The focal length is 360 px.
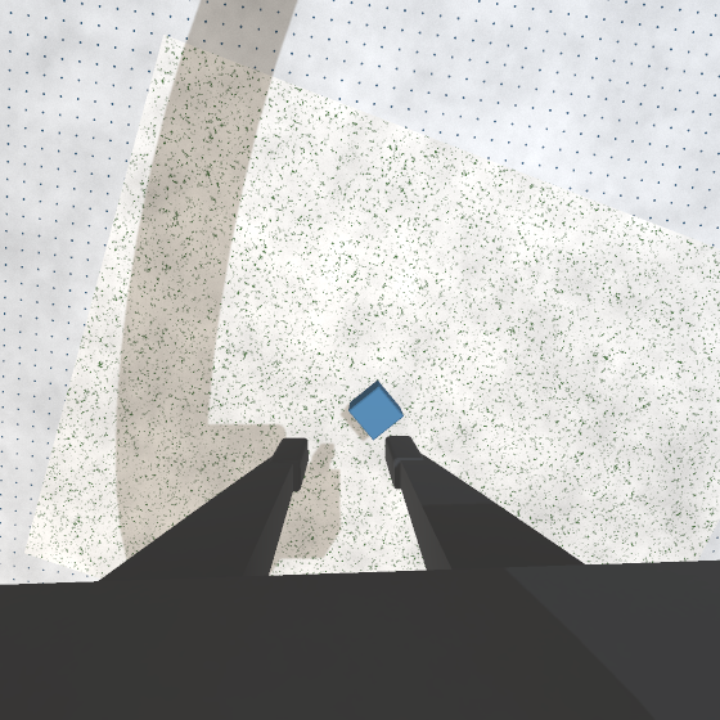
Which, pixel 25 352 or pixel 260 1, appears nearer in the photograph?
pixel 260 1

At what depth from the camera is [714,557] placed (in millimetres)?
308

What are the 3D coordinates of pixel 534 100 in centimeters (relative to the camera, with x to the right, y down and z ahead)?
(12.9, -19.2, 26.7)

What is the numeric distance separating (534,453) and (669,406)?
114 mm

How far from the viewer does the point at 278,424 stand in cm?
29.9

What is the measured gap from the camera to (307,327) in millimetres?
288

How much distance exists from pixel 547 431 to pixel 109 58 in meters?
0.44

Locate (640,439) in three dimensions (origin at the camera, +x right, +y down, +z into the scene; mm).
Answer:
(231, 65, 296)

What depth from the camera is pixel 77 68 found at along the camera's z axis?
268 mm

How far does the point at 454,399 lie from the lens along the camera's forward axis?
0.29 metres

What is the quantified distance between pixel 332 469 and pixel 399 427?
0.07 m

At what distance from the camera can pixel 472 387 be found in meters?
0.29

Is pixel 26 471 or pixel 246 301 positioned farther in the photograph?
pixel 26 471

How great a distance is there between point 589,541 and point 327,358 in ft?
0.89

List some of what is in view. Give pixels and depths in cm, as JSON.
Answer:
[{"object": "block", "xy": [376, 410], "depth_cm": 26.6}]

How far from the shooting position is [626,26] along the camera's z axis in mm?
260

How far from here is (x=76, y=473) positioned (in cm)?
30.6

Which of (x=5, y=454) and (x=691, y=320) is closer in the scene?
(x=691, y=320)
